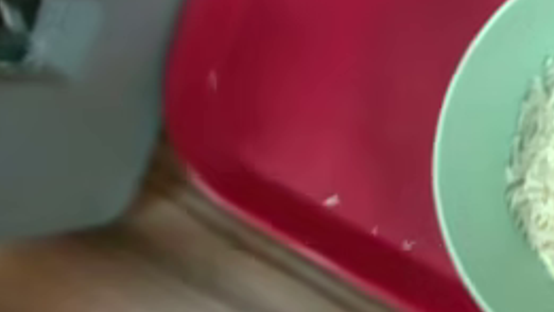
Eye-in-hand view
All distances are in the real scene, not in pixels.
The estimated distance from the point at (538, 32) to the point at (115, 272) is 19.9 centimeters.
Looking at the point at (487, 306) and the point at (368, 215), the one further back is the point at (368, 215).
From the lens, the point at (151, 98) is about 27.0 centimeters away.
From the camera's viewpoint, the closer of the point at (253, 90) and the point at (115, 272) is the point at (253, 90).
